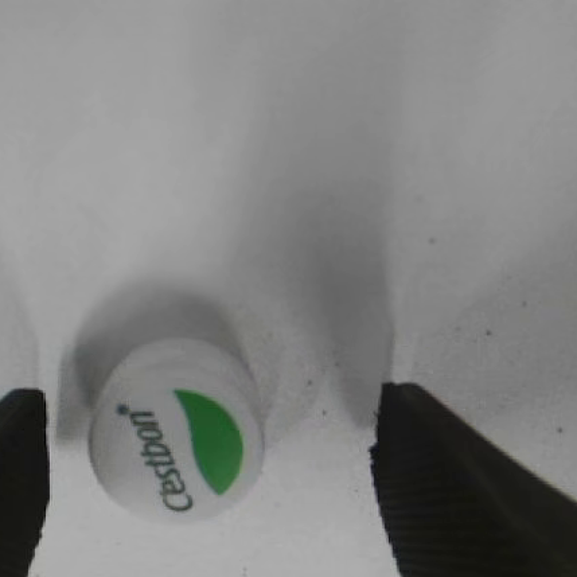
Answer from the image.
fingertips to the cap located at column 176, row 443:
0.013 meters
